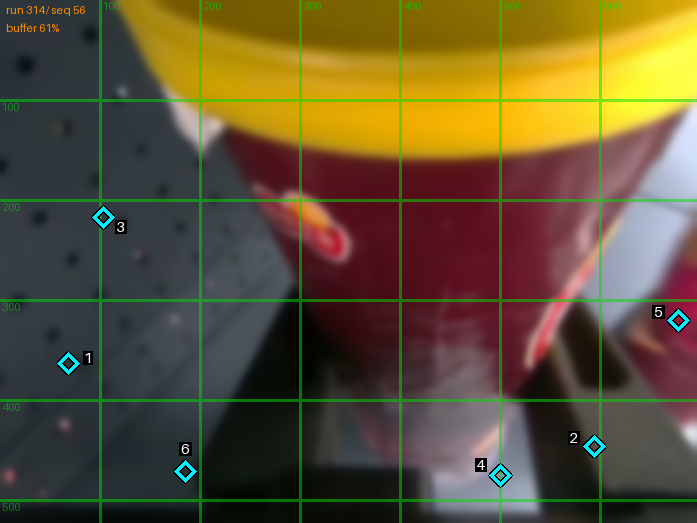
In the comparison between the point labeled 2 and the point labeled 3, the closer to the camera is the point labeled 2.
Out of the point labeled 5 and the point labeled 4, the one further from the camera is the point labeled 4.
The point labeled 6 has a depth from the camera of 25 centimetres.
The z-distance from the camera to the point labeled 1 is 22 centimetres.
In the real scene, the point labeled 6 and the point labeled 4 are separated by 17 centimetres, point to point.
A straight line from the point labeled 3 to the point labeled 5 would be 26 centimetres long.
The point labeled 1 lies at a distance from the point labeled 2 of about 23 centimetres.
